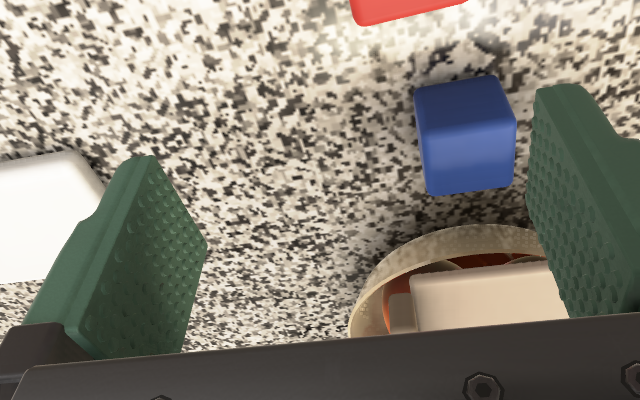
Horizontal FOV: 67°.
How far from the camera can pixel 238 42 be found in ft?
0.868

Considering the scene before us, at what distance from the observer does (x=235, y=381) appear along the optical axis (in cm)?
6.7

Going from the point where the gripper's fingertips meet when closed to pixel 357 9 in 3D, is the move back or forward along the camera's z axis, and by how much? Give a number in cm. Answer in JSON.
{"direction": "forward", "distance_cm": 6.9}

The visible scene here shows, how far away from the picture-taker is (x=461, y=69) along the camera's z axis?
0.892 feet

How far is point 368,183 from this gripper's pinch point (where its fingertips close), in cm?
20.6

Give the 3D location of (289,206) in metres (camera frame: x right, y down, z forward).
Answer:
(-0.022, 0.005, 0.354)

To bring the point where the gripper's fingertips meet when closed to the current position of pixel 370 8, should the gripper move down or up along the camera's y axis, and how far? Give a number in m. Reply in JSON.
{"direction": "up", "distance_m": 0.073}

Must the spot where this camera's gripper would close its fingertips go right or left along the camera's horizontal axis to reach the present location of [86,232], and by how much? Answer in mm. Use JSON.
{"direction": "left", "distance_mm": 59}

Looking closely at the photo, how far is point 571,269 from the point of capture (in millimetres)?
102

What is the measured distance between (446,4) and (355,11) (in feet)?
0.121

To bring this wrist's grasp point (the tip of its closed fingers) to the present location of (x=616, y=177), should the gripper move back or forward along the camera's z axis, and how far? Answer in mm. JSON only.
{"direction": "back", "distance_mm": 46}

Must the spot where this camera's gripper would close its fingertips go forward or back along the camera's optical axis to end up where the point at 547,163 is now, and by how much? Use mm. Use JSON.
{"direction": "back", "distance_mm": 25}

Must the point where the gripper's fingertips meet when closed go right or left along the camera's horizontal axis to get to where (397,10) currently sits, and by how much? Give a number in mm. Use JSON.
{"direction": "right", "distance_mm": 25}

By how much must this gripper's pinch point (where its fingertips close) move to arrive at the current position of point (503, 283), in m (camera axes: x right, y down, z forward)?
(0.082, 0.046, 0.104)

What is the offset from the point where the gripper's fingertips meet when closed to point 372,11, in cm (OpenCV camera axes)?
(1.5, -7.2, 6.8)

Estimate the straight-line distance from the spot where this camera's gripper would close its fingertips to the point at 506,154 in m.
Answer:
0.152

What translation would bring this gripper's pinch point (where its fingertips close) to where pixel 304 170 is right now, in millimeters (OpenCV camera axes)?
(-17, -14, 198)

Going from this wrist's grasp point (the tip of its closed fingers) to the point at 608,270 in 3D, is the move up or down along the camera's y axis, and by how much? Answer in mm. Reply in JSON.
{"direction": "down", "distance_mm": 18}
